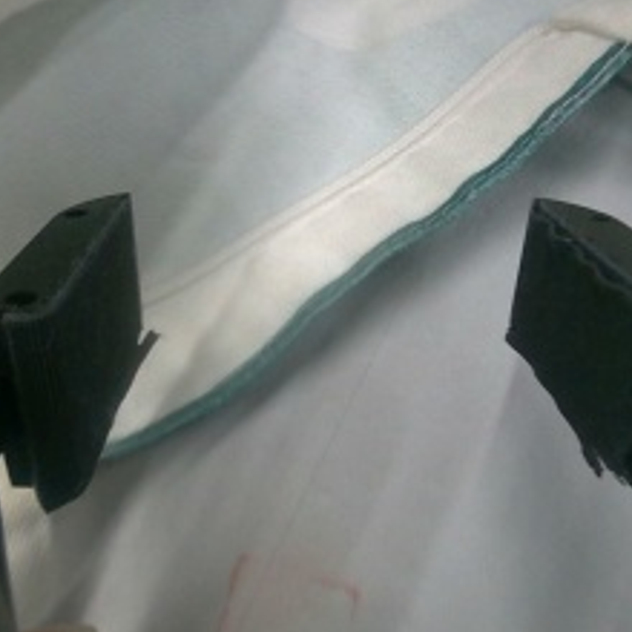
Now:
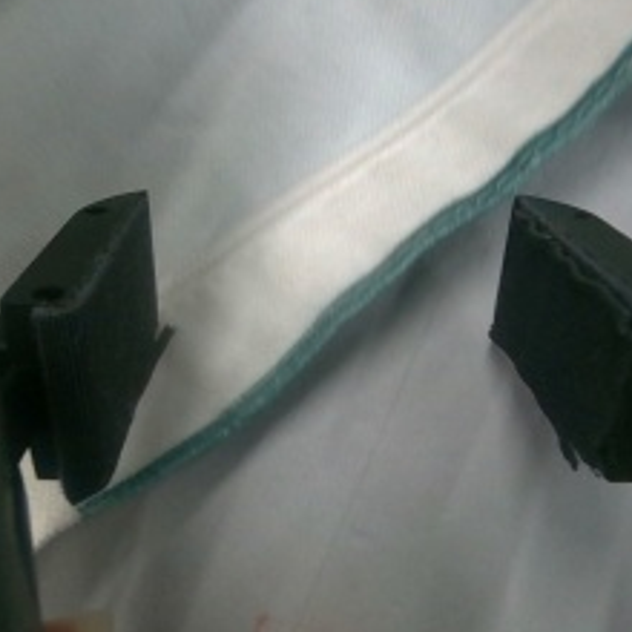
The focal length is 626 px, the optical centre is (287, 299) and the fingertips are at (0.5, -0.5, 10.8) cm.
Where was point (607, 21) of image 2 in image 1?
[532, 91]
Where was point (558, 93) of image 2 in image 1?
[494, 143]
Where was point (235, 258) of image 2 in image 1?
[230, 267]
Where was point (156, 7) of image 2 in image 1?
[173, 64]
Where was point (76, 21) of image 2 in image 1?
[107, 73]
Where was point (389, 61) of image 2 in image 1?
[363, 116]
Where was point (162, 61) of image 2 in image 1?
[179, 109]
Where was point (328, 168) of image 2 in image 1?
[311, 197]
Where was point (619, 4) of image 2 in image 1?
[541, 78]
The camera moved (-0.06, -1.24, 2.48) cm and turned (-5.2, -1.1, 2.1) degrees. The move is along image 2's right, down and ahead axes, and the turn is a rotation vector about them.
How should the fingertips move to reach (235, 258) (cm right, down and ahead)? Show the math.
Same point in image 1: (230, 267)
Lens distortion: small
Corrected for the turn = (230, 267) rotated by (5.2, 1.1, -2.1) degrees = (239, 212)
Shift in y = 212 - 258 = -46 px
Pixels from centre = 212 - 299 = -87 px
Depth = (focal length * move down - pixels from centre * move ahead) / shift = (626 * (-1.24) - (-87) * 2.48) / (-46) = (-776.24 - (-215.76)) / (-46) = -560.48 / (-46) = 12.2 cm
Right of the camera = (x - centre x) * depth / focal length = (235 - 287) * 12.2 / 626 = -1.0 cm
Down from the camera = (y - centre y) * depth / focal length = (258 - 299) * 12.2 / 626 = -0.8 cm
From the fingertips = (right, down, depth) - fingertips = (-1.0, -0.8, 12.2) - (0.5, -0.5, 10.8) = (-1.5, -0.3, 1.4) cm
Would closing now pinch that exact spot? maybe
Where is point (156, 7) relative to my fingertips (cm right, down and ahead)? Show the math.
Same point in image 1: (173, 64)
Lens distortion: small, but the parallax is too slight for a reliable depth
Depth: about 13.3 cm
Right of the camera = (x - centre x) * depth / focal length = (156 - 287) * 13.3 / 626 = -2.8 cm
Down from the camera = (y - centre y) * depth / focal length = (7 - 299) * 13.3 / 626 = -6.2 cm
From the fingertips = (right, down, depth) - fingertips = (-2.8, -6.2, 13.3) - (0.5, -0.5, 10.8) = (-3.3, -5.7, 2.5) cm
Would closing now pinch that exact spot? no
